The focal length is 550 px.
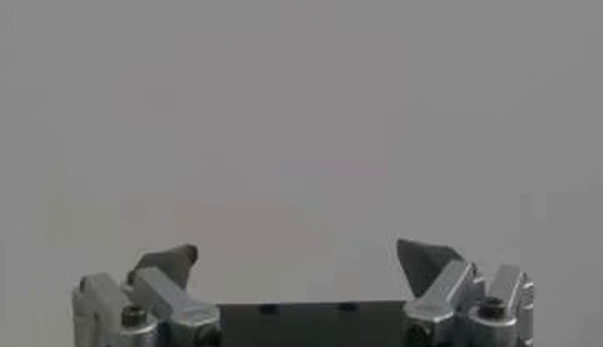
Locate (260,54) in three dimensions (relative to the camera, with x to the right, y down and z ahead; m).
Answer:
(-0.039, -0.112, 0.511)

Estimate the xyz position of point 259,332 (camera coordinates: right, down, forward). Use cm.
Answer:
(-1.3, 4.6, 16.2)

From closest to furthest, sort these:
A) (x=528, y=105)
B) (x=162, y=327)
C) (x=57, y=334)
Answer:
(x=162, y=327), (x=57, y=334), (x=528, y=105)

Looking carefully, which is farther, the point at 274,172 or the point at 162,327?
the point at 274,172

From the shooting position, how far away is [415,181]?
49.4cm

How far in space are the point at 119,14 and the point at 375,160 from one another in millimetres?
277

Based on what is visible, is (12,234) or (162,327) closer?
(162,327)

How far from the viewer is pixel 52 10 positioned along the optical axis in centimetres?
50.3

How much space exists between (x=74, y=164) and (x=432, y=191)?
322 millimetres

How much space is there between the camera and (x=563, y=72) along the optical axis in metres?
0.519

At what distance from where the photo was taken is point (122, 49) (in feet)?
1.662

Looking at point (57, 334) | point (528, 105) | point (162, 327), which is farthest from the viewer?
point (528, 105)

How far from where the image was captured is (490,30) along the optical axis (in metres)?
0.521

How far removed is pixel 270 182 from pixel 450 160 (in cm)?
16.3

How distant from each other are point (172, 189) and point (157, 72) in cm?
11.2

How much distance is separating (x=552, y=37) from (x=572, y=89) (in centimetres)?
5.3

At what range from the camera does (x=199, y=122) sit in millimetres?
498

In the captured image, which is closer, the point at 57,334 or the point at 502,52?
the point at 57,334

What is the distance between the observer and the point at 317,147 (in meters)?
0.497

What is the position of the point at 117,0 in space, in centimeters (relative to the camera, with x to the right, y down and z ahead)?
(-17.5, -16.4, 50.6)

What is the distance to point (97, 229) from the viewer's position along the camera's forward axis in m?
0.477

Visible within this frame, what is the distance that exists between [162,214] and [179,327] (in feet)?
1.105

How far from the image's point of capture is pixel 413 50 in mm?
516
